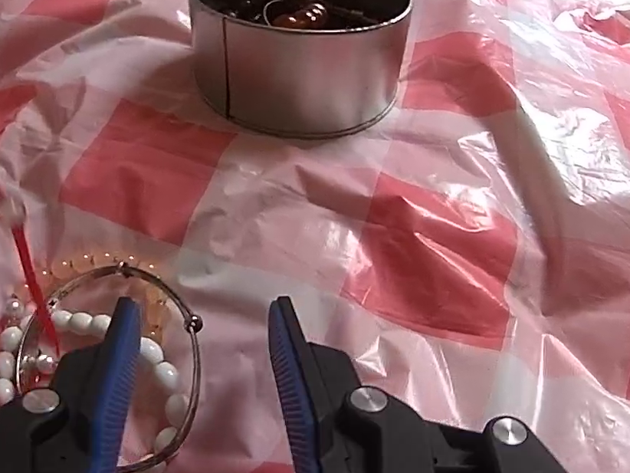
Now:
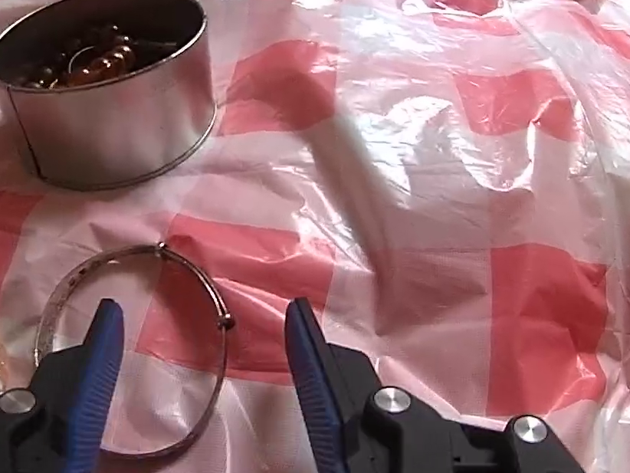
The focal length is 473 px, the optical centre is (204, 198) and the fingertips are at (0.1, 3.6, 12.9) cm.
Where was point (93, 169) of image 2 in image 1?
[290, 116]
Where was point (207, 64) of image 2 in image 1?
[405, 38]
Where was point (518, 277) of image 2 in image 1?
out of view
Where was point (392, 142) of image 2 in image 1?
[565, 143]
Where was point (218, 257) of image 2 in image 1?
[423, 219]
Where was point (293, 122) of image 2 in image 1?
[474, 108]
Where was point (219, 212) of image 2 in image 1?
[418, 178]
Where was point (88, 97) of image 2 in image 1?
[304, 43]
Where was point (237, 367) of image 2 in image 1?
[430, 324]
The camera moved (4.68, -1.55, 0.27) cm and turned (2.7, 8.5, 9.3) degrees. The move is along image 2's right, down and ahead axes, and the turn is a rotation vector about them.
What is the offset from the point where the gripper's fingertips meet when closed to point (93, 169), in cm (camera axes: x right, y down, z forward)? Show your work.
In image 1: (290, 116)
Lens distortion: small
Corrected for the turn = (290, 116) rotated by (-2.7, -8.5, -9.3) degrees = (207, 133)
Parallax in x = 207 - 93 = 114 px
Pixels from centre = 207 - 204 = 3 px
Depth = (focal length * move right - pixels from centre * move ahead) / parallax = (473 * 4.68 - 3 * 0.27) / 114 = (2213.64 - 0.81) / 114 = 2212.83 / 114 = 19.4 cm
Right of the camera = (x - centre x) * depth / focal length = (93 - 204) * 19.4 / 473 = -4.6 cm
Down from the camera = (y - centre y) * depth / focal length = (169 - 198) * 19.4 / 473 = -1.2 cm
From the fingertips = (right, down, depth) - fingertips = (-4.6, -1.2, 19.4) - (0.1, 3.6, 12.9) = (-4.7, -4.8, 6.5) cm
Between the fingers? no
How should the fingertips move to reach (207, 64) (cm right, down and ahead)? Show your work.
In image 1: (405, 38)
Lens distortion: too large to triangulate
Depth by eye ≈ 19.3 cm
Right of the camera = (x - centre x) * depth / focal length = (207 - 204) * 19.3 / 473 = 0.1 cm
Down from the camera = (y - centre y) * depth / focal length = (64 - 198) * 19.3 / 473 = -5.5 cm
From the fingertips = (right, down, depth) - fingertips = (0.1, -5.5, 19.3) - (0.1, 3.6, 12.9) = (0.0, -9.1, 6.4) cm
Between the fingers? no
